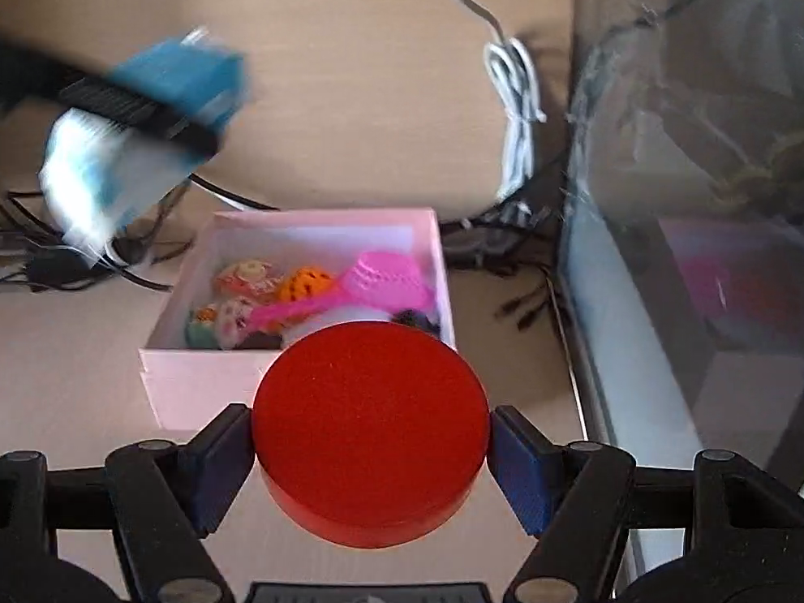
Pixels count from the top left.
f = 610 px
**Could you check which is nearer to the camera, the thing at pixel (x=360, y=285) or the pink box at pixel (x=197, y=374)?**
pink box

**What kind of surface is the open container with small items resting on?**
It rests on a plain, light brown surface.

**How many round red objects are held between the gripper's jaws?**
There is one round red object between the jaws.

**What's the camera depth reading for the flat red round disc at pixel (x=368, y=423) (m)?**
0.12

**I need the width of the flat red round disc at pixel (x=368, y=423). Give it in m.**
0.05

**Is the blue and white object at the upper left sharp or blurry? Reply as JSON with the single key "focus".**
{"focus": "blurry"}

